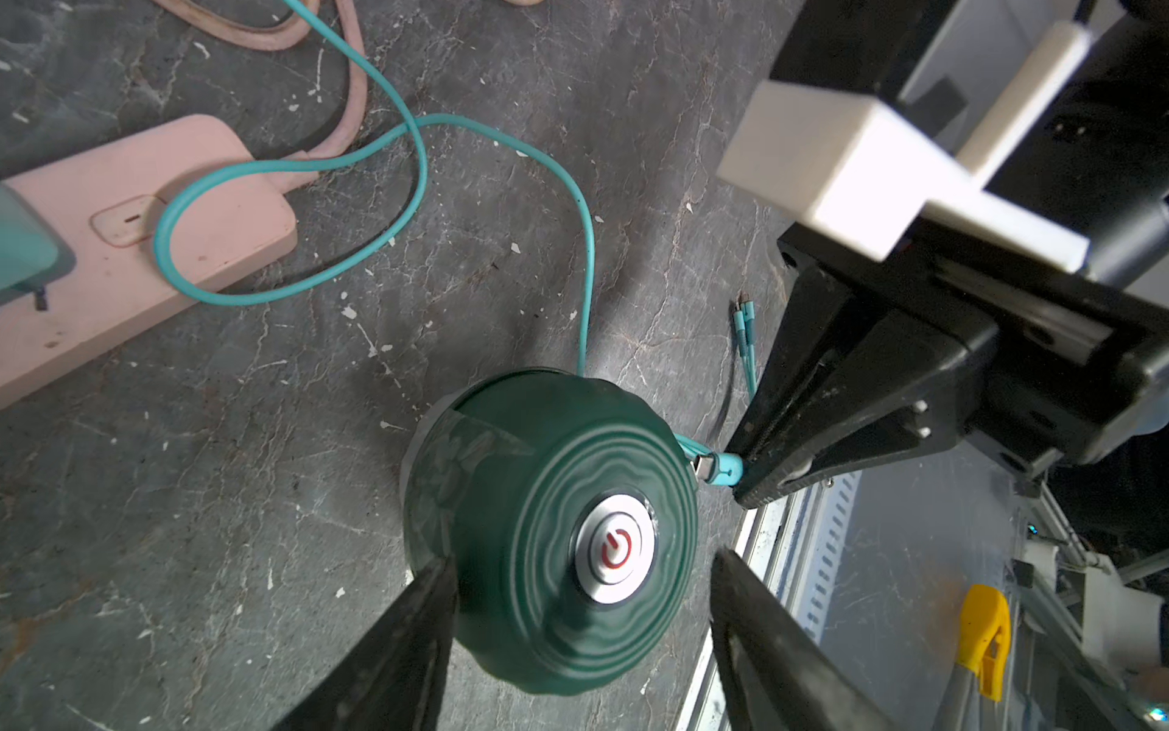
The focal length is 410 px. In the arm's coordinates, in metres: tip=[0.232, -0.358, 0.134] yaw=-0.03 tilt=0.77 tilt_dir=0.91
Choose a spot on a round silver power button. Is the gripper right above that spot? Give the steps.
Round silver power button: at (614, 547)
Spot straight below the gripper: (575, 574)
Offset right in the picture ≈ 0.011 m
Offset up in the picture ≈ 0.004 m
Picture right, in the arm's axes = (cos(yaw), sin(yaw)) = (cos(-0.03), sin(-0.03)) = (1.000, -0.030)
Picture up, in the arm's axes = (-sin(yaw), cos(yaw)) = (0.030, 1.000)
Move = offset right · picture right + offset up · picture up = 0.011 · (1.000, -0.030) + 0.004 · (0.030, 1.000) = (0.011, 0.004) m
New position = tip + move = (0.232, -0.358) + (0.011, 0.004) = (0.243, -0.354) m
Length of the move = √(0.011² + 0.004²) = 0.012 m
Lined up (within 0.02 m)? 0.012 < 0.02, so yes
